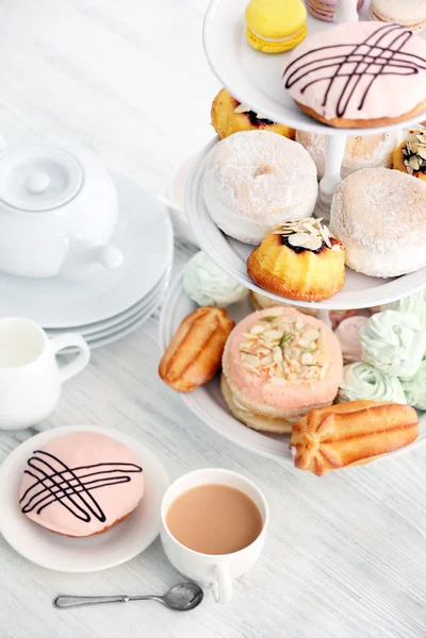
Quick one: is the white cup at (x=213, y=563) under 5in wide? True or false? true
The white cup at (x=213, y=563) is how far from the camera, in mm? 1025
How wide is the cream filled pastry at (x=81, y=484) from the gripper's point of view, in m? 0.107
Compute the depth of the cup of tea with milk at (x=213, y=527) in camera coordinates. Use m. 1.071
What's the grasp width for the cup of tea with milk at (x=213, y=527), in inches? 3.5
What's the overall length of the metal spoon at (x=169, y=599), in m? 0.129
